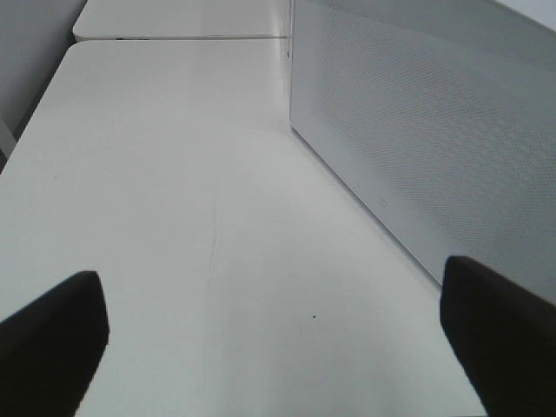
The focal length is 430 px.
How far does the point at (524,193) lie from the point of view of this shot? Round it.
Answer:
28 cm
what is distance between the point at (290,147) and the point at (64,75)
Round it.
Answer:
36 cm
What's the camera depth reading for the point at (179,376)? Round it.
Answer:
35 cm
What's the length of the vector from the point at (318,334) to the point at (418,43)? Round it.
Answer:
25 cm
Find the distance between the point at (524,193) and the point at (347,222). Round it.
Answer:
20 cm
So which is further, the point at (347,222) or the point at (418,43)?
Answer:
the point at (347,222)
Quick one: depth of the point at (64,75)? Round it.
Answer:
63 cm
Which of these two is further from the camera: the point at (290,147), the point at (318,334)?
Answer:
the point at (290,147)
